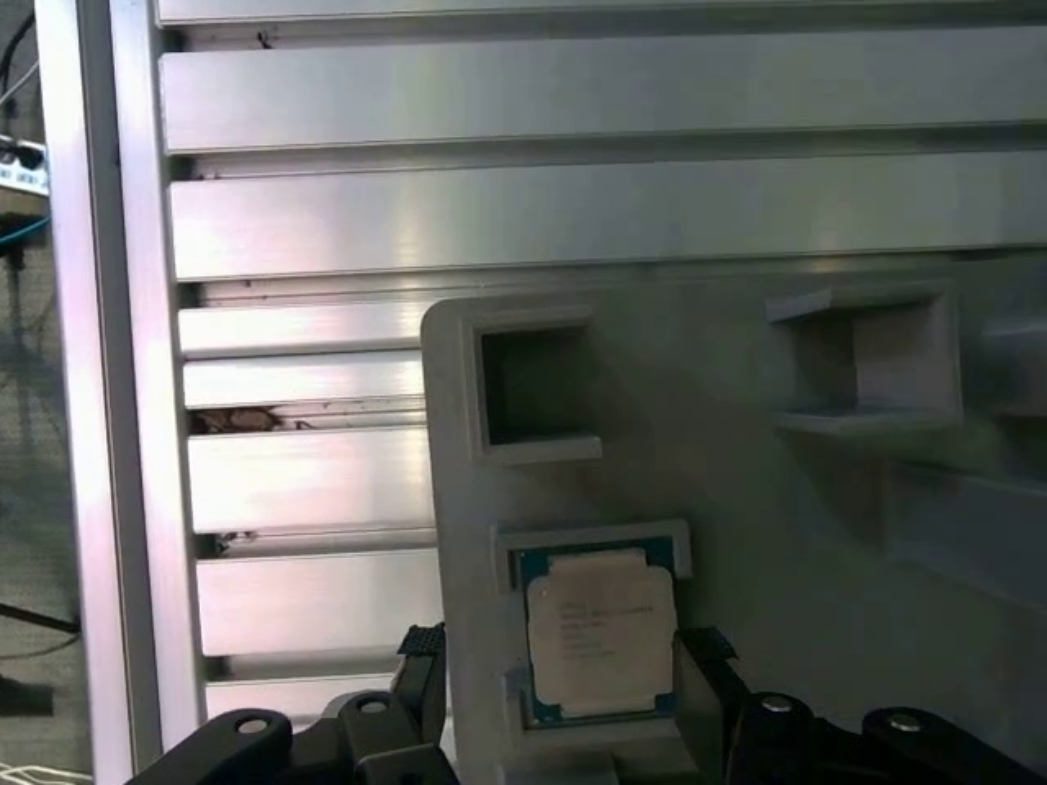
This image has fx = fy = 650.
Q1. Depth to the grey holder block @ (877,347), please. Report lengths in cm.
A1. 18.9 cm

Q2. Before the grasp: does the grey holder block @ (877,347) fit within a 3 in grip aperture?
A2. yes

